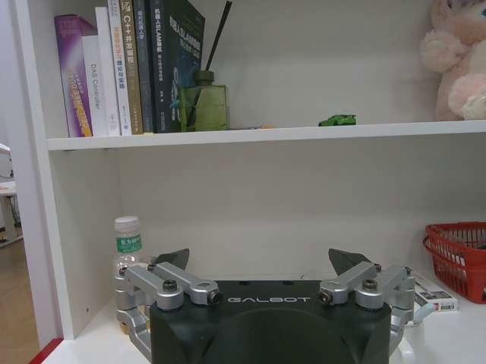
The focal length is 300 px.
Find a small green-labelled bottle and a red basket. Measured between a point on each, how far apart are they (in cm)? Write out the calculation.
Small green-labelled bottle: pixel (203, 104), depth: about 56.6 cm
Red basket: pixel (452, 244), depth: about 58.7 cm
Offset in the image plane: about 56.0 cm
Depth offset = 58.7 - 56.6 = 2.1 cm
Distance = sqrt(offset in the image plane^2 + depth offset^2) = sqrt(56.0^2 + 2.1^2) = 56.0 cm
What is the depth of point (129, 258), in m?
0.518
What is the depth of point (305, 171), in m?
0.704
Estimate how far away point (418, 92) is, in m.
0.670
